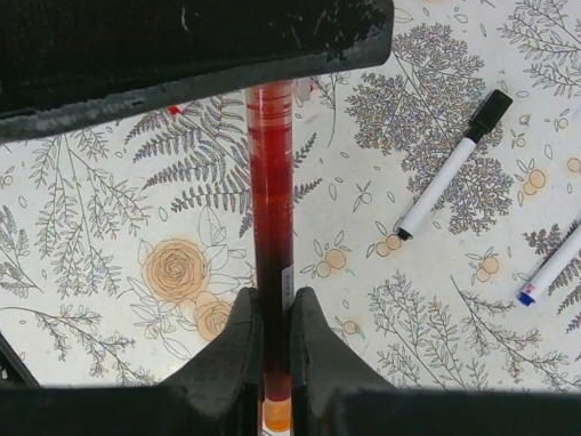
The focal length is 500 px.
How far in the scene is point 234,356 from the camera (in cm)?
9.0

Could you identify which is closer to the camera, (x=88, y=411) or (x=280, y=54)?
(x=88, y=411)

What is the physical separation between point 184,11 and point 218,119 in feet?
0.762

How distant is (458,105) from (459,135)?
1.8cm

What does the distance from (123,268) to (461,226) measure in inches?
8.25

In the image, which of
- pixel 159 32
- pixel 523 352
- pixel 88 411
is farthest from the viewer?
pixel 523 352

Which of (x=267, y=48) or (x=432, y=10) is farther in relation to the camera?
(x=432, y=10)

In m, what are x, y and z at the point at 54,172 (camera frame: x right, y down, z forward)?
(-0.148, -0.028, 0.306)

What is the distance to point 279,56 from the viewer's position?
8.7cm

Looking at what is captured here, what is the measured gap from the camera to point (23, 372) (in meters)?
0.303

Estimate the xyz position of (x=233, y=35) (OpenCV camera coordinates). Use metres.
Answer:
(-0.009, -0.030, 0.082)

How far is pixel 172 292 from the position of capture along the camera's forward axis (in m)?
0.303

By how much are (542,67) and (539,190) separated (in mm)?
75

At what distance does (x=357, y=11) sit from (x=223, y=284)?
23.2 centimetres

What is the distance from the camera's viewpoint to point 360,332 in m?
0.301

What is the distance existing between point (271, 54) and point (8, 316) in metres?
0.293

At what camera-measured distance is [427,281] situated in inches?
11.89

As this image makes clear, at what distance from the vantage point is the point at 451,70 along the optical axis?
0.306m

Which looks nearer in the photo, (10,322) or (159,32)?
(159,32)

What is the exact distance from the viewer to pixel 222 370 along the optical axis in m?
0.083

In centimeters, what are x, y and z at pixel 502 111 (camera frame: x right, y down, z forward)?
(12.4, -6.2, 29.4)

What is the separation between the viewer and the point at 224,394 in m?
0.070

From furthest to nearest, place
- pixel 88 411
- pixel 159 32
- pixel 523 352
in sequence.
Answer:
pixel 523 352 → pixel 159 32 → pixel 88 411
